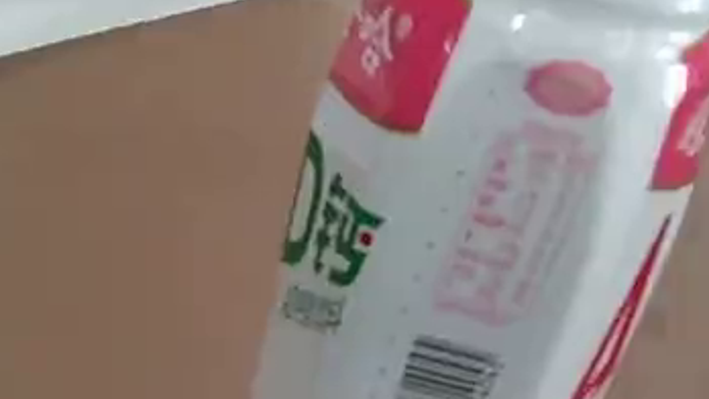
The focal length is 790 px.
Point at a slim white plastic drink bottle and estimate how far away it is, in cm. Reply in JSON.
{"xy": [500, 165], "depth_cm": 10.6}
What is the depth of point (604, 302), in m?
0.118
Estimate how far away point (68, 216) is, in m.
0.321
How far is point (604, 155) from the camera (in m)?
0.104
